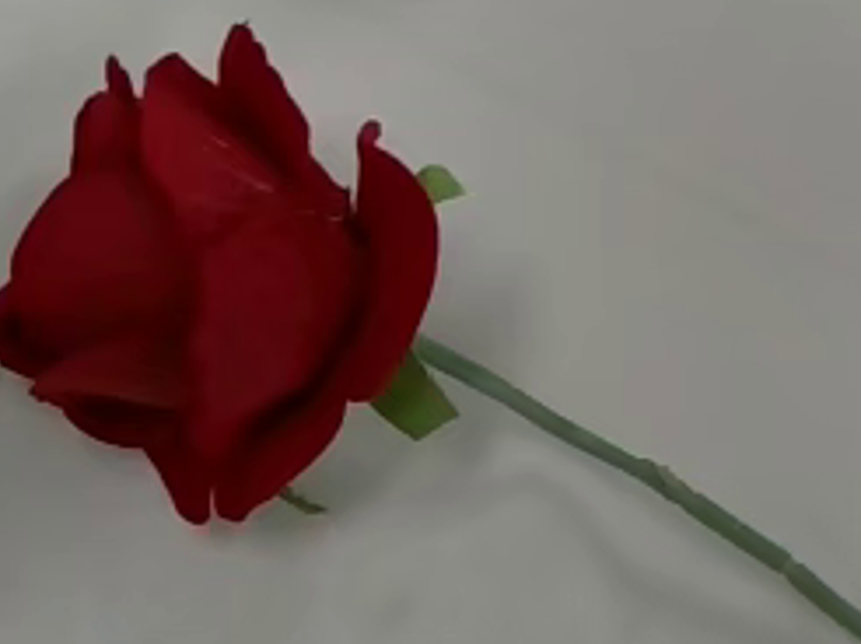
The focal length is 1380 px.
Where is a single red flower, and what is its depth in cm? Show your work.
Location: (215, 278)
Edge pixels: (70, 153), (373, 401)
Size in the image = √((373 - 70)² + (401 - 153)²) = 392 px
Real size ≈ 7.2 cm
Depth = focal length · real size / size in the image = 1380 · 7.2 / 392 = 25.3 cm
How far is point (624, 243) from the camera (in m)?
0.358
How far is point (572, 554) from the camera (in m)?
0.307
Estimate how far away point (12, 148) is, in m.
0.308
